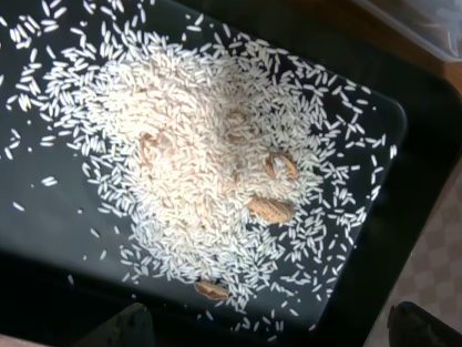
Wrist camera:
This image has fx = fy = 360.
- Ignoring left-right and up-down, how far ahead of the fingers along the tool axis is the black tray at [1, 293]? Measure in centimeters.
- To be level with the black tray at [1, 293], the gripper must still advance 7.2 centimeters.
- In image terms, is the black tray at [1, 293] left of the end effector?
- yes
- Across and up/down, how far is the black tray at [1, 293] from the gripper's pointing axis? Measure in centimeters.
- The in-plane displacement from the gripper axis to the black tray at [1, 293] amounts to 13.8 centimeters left and 5.5 centimeters down.
